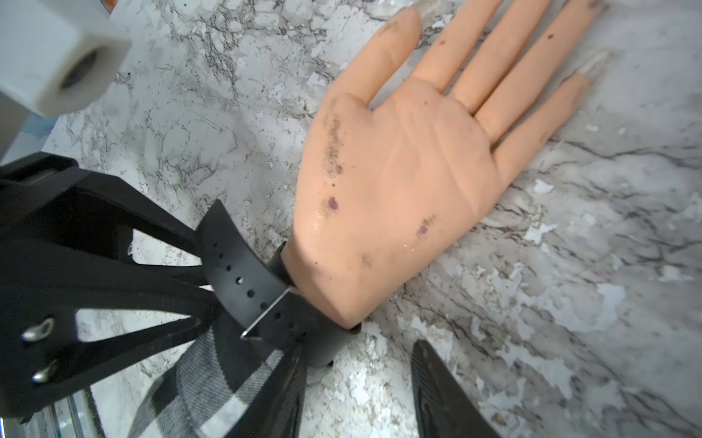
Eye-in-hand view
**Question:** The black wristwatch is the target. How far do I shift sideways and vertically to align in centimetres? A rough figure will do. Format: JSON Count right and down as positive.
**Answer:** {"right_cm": -4, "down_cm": -2}

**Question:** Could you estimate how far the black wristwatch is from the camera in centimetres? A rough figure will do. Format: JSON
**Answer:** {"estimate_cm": 9}

